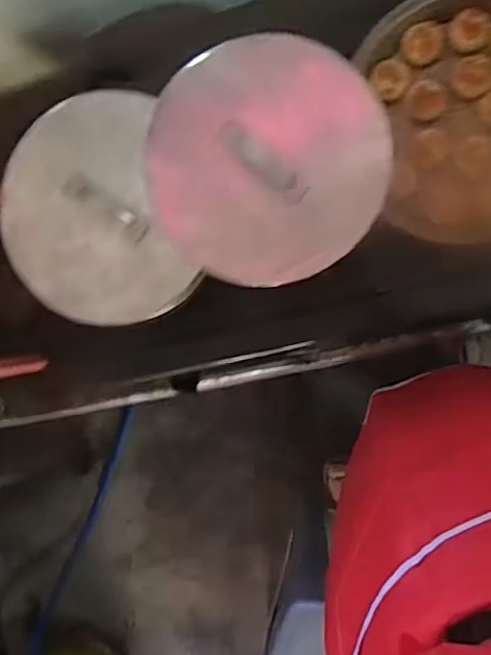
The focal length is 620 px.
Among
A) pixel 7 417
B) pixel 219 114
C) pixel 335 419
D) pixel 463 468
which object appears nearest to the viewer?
pixel 463 468

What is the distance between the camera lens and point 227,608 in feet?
4.704

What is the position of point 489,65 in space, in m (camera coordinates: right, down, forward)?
(0.258, -0.275, 0.655)

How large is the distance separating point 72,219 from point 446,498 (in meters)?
0.485

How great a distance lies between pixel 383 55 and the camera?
2.210ft

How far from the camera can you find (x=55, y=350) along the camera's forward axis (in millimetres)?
1194

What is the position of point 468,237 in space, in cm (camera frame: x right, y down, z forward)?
(24.5, -9.7, 67.2)

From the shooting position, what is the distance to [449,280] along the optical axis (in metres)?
0.921

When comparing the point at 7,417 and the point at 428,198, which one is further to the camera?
the point at 7,417

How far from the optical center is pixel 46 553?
1.453 metres

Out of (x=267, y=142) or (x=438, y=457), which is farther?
(x=267, y=142)

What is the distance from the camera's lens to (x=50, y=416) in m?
1.035

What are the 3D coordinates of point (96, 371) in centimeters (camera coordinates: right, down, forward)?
(-30.1, 9.3, 126.7)

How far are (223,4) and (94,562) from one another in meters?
1.114

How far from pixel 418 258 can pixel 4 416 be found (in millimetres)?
674

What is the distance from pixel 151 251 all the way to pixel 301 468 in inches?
31.03

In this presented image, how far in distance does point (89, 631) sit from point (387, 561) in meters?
1.054

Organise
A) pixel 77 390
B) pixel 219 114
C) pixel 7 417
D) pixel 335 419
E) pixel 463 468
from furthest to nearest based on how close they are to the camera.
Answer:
pixel 335 419 > pixel 77 390 > pixel 7 417 > pixel 219 114 > pixel 463 468

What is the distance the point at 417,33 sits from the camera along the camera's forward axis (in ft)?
2.187

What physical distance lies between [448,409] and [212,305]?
33.2cm

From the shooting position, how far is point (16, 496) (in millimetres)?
1356

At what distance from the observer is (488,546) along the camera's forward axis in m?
0.402
